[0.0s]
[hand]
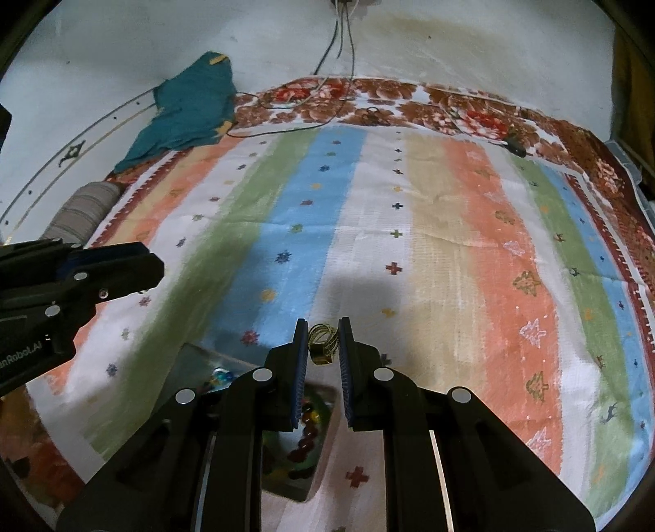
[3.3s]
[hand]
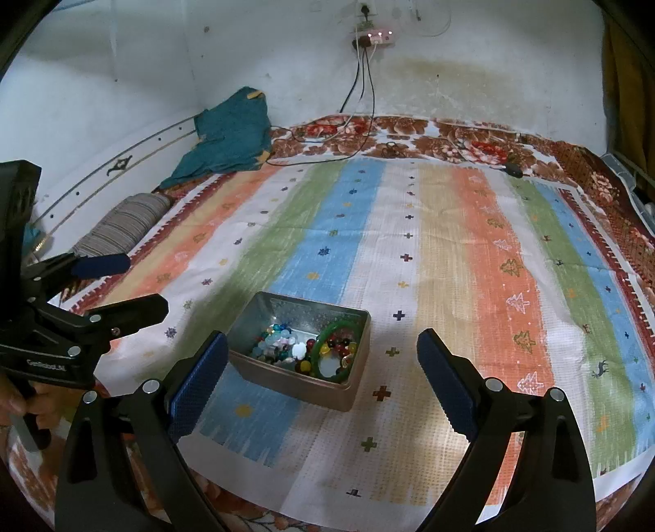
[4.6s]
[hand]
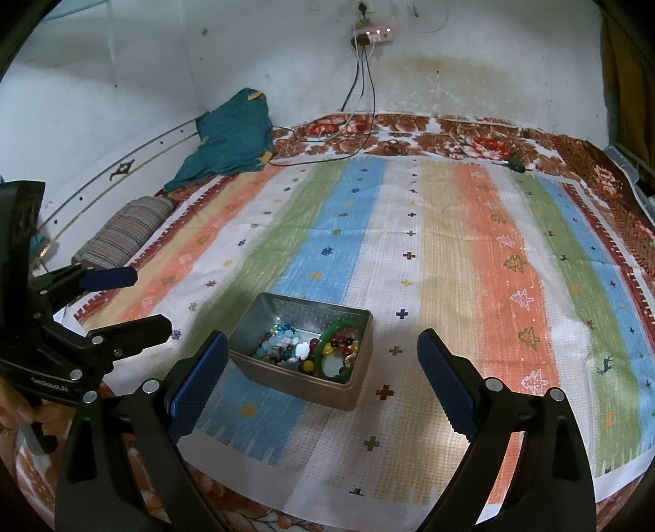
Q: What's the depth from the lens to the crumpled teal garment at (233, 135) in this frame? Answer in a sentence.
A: That's 90.1cm.
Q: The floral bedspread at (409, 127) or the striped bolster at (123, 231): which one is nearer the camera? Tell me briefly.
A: The striped bolster, it seems.
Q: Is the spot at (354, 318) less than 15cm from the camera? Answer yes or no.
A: no
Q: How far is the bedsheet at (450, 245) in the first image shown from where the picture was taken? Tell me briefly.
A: About 30.9cm from the camera.
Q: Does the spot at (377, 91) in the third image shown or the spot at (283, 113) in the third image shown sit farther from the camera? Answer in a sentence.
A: The more distant is the spot at (283, 113) in the third image shown.
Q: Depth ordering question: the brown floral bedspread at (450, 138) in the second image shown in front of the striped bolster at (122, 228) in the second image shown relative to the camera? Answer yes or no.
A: no
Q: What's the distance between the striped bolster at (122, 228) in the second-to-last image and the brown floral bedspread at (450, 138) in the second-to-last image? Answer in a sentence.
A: The distance is about 115.1cm.
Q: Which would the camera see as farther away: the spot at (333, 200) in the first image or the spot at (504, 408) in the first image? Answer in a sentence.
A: The spot at (333, 200) in the first image is more distant.
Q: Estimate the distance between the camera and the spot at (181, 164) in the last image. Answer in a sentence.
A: I'd say 103.2cm.
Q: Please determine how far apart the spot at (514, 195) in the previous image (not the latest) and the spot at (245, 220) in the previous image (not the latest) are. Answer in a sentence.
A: My estimate is 69.7cm.
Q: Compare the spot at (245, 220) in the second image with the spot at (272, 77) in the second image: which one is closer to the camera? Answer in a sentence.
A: That's the spot at (245, 220) in the second image.
